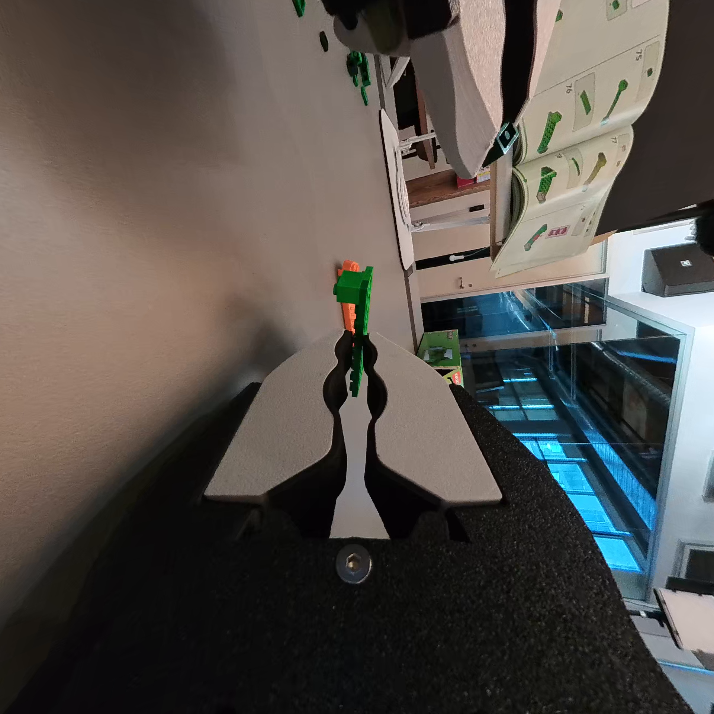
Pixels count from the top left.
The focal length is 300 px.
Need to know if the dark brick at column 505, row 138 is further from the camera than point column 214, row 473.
yes
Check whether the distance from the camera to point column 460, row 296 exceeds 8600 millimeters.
no
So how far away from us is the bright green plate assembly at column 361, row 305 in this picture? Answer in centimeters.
12.8 centimeters
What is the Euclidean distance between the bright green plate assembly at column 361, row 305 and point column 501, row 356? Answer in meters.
4.968 meters
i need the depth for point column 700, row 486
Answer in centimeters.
253.2 centimeters
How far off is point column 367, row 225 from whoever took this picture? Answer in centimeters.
30.8 centimeters
